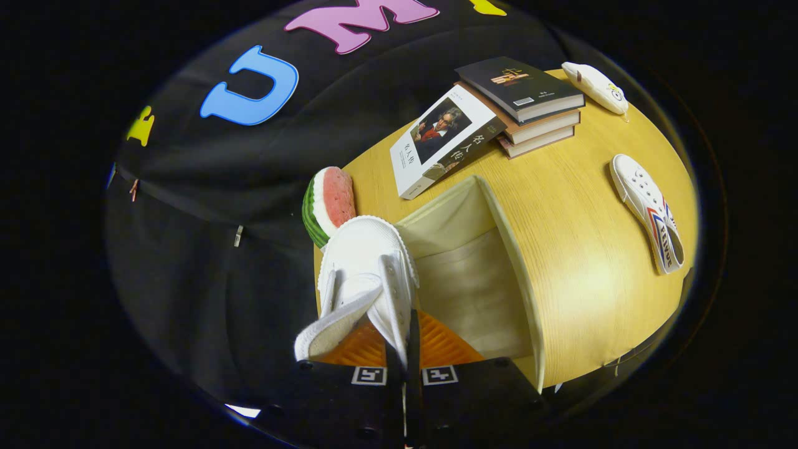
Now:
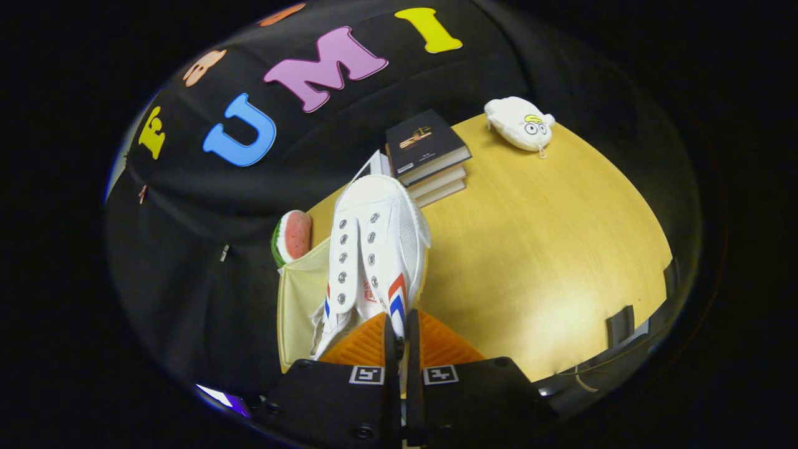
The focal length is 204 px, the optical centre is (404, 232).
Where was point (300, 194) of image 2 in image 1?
[332, 152]
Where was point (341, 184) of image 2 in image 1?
[388, 131]
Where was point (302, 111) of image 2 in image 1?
[334, 53]
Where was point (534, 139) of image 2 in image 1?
[621, 104]
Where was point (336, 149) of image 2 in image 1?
[380, 93]
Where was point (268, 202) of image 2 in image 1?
[291, 163]
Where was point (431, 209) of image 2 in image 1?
[537, 154]
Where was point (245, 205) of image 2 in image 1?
[261, 173]
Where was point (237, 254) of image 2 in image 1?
[255, 235]
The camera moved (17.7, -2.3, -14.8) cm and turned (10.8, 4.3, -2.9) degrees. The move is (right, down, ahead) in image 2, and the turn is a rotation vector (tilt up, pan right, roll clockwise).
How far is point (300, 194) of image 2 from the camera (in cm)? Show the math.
Same point in image 1: (332, 152)
Lens distortion: too large to triangulate
Depth: about 82.9 cm
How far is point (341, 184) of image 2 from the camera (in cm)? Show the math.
Same point in image 1: (388, 131)
Lens distortion: too large to triangulate
Depth: about 85.3 cm
